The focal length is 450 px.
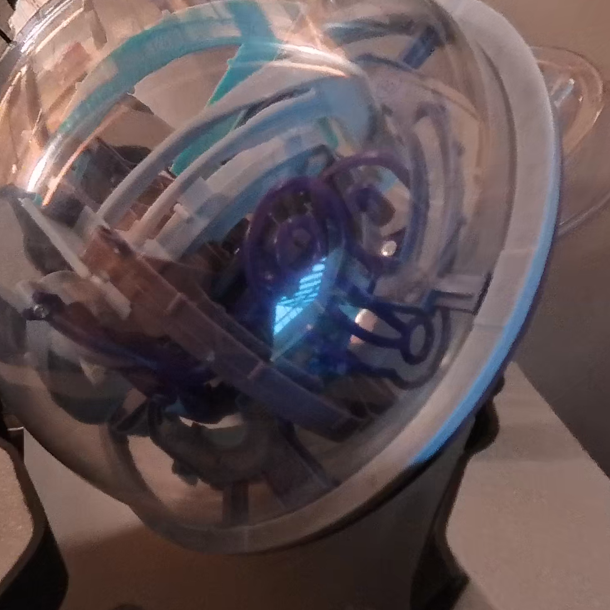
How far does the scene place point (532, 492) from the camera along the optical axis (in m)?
0.081

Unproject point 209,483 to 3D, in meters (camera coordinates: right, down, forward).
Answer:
(-0.022, 0.041, 0.093)

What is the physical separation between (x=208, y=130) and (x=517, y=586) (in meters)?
0.095

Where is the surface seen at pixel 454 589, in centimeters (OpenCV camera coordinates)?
(2.1, 4.2, 6.3)

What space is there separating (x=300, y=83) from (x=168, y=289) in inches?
1.92

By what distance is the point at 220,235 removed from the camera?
9.1 centimetres

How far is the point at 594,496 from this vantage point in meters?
0.083

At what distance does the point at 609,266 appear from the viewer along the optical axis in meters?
0.183

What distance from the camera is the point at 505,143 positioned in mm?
100

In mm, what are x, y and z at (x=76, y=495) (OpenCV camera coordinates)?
(-139, 115, 236)

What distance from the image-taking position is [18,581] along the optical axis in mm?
53

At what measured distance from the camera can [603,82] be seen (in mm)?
228

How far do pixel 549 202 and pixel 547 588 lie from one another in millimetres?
66

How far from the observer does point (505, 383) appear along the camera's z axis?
116mm

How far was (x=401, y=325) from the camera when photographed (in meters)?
0.093
